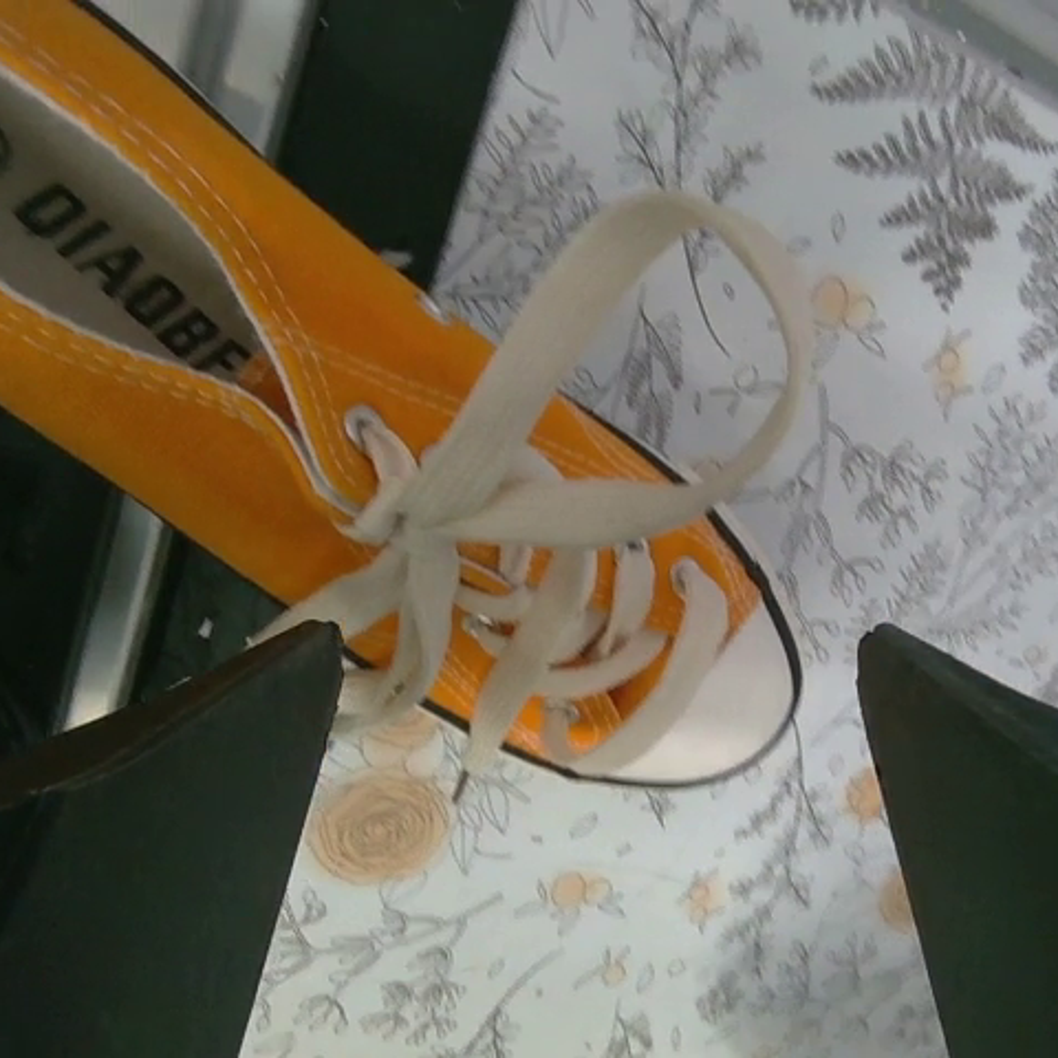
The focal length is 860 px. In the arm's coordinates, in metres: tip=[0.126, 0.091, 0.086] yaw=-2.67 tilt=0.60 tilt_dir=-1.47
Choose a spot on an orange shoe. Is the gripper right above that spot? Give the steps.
Orange shoe: at (117, 274)
Where the gripper would land: (563, 592)
Gap right in the image ≈ -0.078 m
Gap up in the image ≈ 0.061 m
Image right, in the arm's axes = (cos(yaw), sin(yaw)) = (cos(-2.67), sin(-2.67)) = (-0.891, -0.454)
Image up, in the arm's axes = (-sin(yaw), cos(yaw)) = (0.454, -0.891)
Move = gap right × image right + gap up × image up = -0.078 × (-0.891, -0.454) + 0.061 × (0.454, -0.891) = (0.097, -0.019) m
Target = tip + move = (0.126, 0.091) + (0.097, -0.019) = (0.223, 0.072) m
Distance to move = √(0.097² + (-0.019)²) = 0.099 m
Lined up (within 0.02 m)? 0.099 ≥ 0.02, so no
